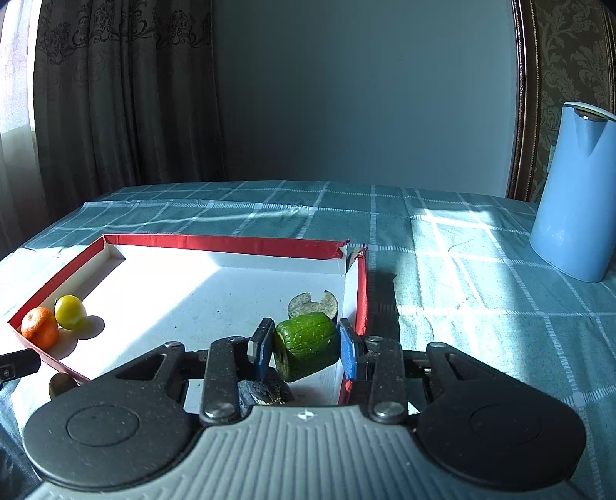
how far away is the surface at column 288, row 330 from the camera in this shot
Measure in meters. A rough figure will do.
I'd estimate 0.12 m.
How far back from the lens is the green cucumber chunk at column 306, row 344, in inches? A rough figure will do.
5 in from the camera.
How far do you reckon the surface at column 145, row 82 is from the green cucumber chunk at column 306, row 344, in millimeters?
I'd say 1114 mm.
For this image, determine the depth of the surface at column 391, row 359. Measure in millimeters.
Looks like 80 mm.
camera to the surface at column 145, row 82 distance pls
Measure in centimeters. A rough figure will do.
Somewhere near 79 cm.
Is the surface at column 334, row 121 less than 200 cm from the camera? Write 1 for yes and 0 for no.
1
